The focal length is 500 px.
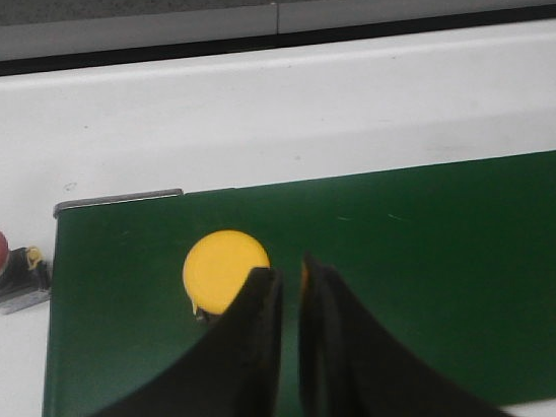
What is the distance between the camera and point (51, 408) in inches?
10.59

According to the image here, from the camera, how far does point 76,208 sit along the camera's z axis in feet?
1.024

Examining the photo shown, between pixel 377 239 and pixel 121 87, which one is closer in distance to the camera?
pixel 377 239

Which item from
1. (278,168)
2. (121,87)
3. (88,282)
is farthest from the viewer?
(121,87)

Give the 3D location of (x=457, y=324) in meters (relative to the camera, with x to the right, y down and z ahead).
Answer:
(0.101, 0.065, 0.282)

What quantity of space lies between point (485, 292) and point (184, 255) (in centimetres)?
17.7

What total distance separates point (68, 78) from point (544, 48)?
0.430 m

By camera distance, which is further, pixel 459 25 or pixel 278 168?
pixel 459 25

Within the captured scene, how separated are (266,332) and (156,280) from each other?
217 millimetres

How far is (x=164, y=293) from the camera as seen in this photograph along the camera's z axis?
0.291 m

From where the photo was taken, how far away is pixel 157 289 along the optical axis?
29.3 centimetres

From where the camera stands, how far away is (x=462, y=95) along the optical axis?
1.406ft

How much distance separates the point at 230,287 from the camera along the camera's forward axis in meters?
0.245

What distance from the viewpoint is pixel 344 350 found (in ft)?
0.259

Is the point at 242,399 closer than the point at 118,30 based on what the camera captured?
Yes

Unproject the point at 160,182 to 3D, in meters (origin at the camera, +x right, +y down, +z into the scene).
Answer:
(-0.092, -0.021, 0.395)

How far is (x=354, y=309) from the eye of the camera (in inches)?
3.71

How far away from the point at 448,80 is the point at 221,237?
284 mm

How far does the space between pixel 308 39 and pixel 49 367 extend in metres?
0.337

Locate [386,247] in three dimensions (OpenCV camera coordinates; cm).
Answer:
(6.5, 2.3, 30.1)

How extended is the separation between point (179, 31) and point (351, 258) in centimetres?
25.8

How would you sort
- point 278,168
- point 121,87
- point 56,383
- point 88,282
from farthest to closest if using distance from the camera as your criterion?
point 121,87 > point 278,168 > point 88,282 > point 56,383

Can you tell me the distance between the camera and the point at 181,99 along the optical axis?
429mm
